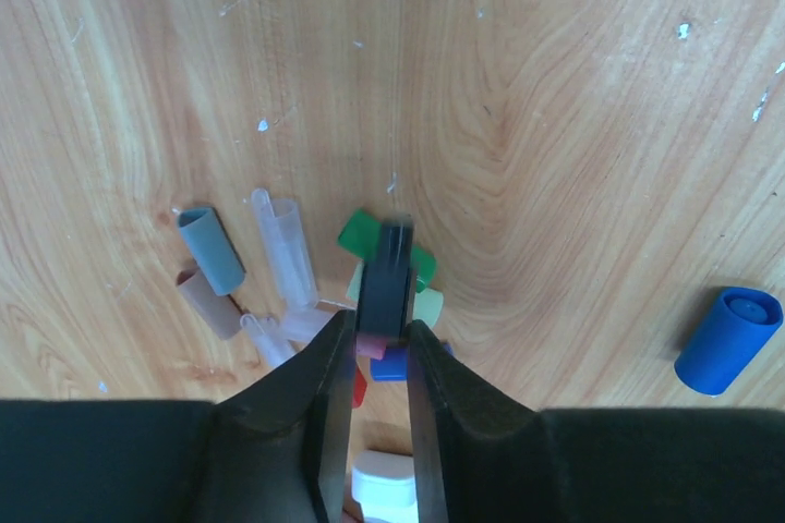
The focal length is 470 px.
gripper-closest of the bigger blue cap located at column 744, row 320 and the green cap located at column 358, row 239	green cap
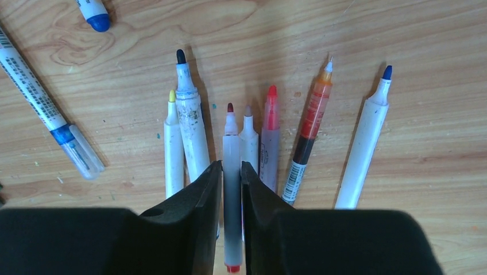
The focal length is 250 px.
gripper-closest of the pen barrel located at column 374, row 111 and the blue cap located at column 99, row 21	pen barrel
